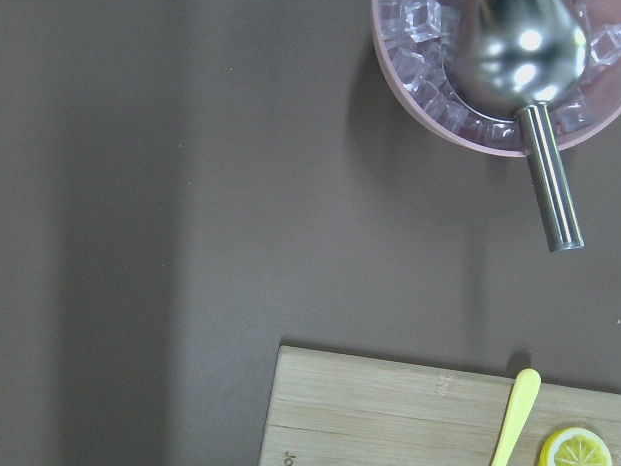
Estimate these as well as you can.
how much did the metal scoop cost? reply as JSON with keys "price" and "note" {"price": null, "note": "can't tell the price from a photo"}
Between the metal scoop at pixel [514, 64] and the wooden board at pixel [434, 413], which is nearer the lens? the metal scoop
depth of pixel [293, 169]
I need it in millimeters. 387 millimetres
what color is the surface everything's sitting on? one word Gray
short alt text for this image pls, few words Metal scoop in ice bowl, lemon on cutting board
What's the range from the camera to pixel [336, 128]? I need it in millimeters. 387 millimetres
